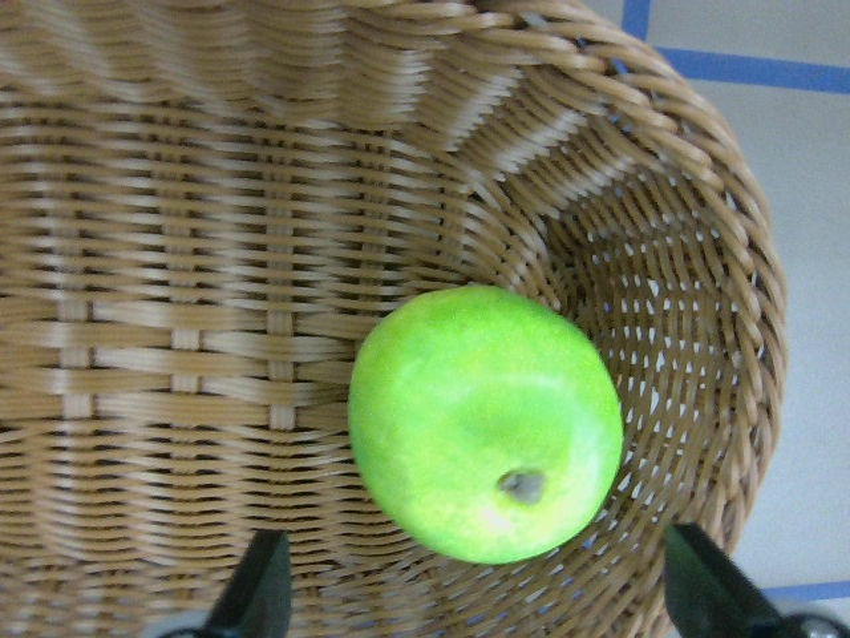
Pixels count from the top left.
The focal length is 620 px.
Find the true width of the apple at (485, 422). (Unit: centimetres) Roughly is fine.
8 centimetres.

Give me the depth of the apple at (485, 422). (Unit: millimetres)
164 millimetres.

